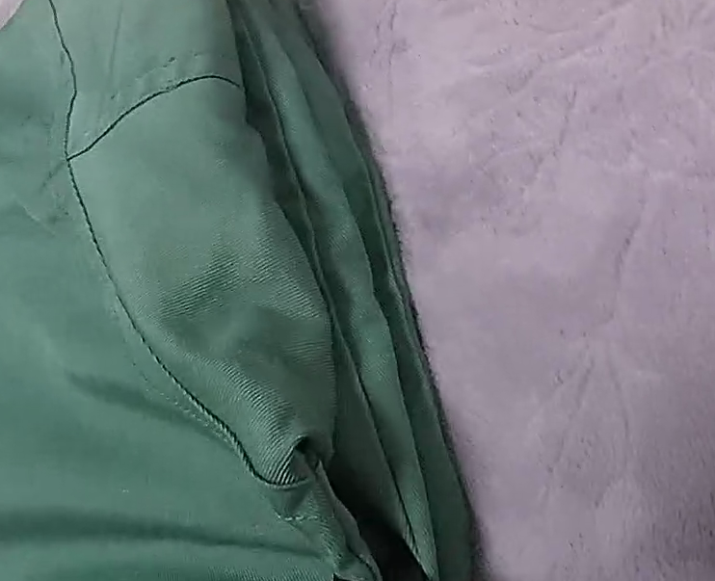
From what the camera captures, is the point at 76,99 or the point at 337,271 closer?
the point at 337,271

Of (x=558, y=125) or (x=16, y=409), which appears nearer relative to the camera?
(x=558, y=125)

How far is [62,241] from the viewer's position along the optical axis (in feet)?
0.60

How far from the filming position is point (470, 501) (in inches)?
4.49

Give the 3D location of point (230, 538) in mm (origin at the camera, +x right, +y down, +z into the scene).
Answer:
(-31, 58, 132)

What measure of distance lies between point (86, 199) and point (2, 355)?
89mm

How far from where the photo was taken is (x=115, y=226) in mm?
136

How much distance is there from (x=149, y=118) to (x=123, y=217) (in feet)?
0.09

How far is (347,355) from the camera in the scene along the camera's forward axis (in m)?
0.12

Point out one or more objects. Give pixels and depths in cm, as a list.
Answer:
- garment (158,308): 12.7 cm

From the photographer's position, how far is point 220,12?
0.15 metres

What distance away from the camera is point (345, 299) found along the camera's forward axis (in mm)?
131

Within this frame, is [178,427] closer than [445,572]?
No

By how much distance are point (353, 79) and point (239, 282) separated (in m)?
0.07

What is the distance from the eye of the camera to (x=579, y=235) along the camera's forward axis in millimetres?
113

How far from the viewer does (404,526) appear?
4.33 inches

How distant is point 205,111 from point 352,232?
0.05 m

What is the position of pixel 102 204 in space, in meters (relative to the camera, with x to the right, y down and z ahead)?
(-0.063, -0.024, 0.140)
